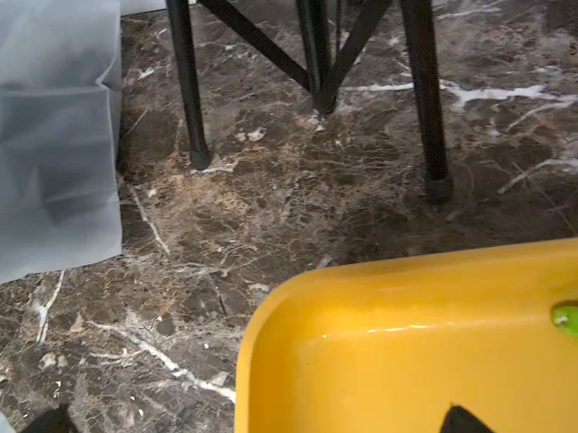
What forward advance puts the fingertips level with the yellow tray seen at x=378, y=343?
Answer: 0.12 m
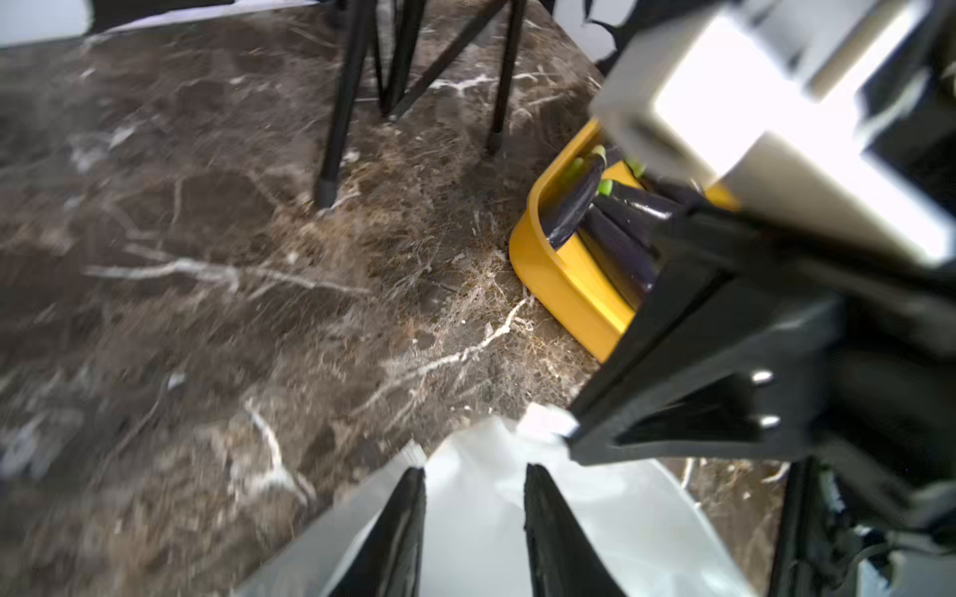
What forward advance puts the fingertips level with the yellow tray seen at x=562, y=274?
Answer: 0.18 m
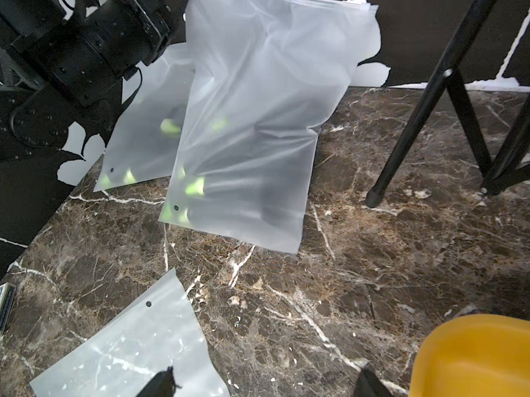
What forward advance puts the fingertips level with the yellow tray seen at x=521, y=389?
Answer: 0.08 m
